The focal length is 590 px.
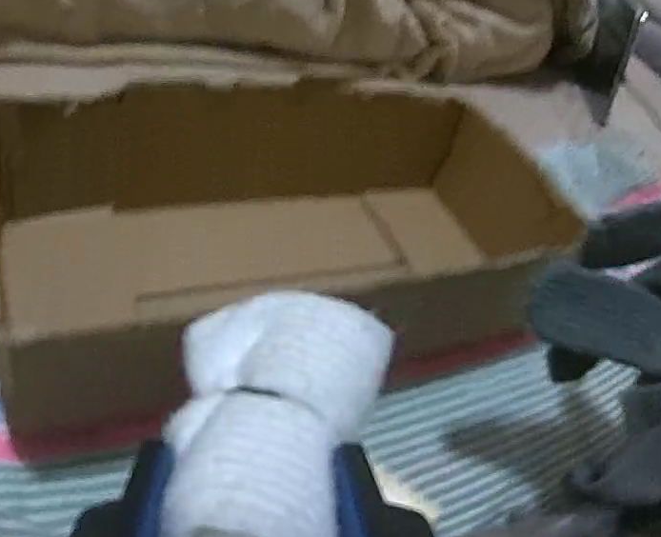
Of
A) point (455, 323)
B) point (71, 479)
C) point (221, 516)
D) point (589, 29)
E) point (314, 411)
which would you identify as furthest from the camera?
point (589, 29)

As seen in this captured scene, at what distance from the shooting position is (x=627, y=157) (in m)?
0.46

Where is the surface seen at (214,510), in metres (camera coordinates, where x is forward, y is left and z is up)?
(0.093, 0.019, -0.042)

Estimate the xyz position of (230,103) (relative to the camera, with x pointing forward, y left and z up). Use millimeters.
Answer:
(255, 43, 75)

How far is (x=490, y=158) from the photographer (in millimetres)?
312

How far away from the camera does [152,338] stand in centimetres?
15.7

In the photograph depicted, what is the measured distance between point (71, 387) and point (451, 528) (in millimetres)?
152

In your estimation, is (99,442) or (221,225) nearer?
(99,442)

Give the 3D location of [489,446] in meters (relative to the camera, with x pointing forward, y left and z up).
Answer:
(0.240, -0.071, -0.075)

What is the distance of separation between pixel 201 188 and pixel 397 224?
109 mm

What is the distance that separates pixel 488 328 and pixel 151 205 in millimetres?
167

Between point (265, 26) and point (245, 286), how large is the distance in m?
0.29

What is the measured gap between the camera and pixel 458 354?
26.7cm

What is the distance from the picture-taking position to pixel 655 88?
1001 mm

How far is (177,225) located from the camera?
0.881 ft

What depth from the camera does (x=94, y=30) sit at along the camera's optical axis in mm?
403

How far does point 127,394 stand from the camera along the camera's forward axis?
0.577 feet

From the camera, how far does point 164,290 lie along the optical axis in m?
0.24

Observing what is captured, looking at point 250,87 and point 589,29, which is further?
point 589,29

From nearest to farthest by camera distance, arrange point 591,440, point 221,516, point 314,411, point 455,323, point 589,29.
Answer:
point 221,516 → point 314,411 → point 455,323 → point 591,440 → point 589,29

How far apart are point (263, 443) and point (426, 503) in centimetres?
13.0

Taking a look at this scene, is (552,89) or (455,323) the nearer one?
(455,323)

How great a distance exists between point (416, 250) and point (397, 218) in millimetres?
24
